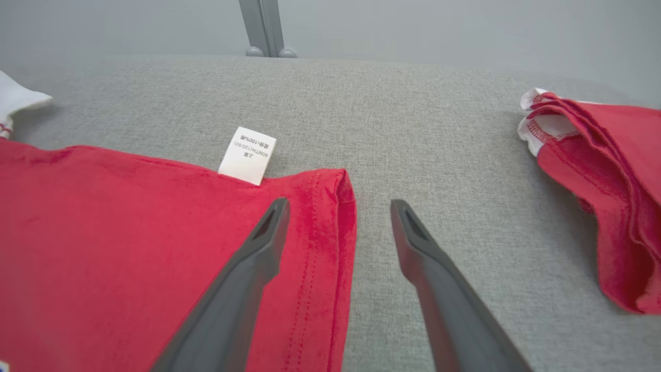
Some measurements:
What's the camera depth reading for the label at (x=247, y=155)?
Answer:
15.7cm
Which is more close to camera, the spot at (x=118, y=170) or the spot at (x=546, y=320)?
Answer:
The spot at (x=546, y=320)
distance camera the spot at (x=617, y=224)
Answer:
11.8cm
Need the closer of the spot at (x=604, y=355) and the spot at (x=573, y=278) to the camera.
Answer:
The spot at (x=604, y=355)
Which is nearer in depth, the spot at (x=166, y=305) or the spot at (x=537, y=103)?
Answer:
The spot at (x=166, y=305)
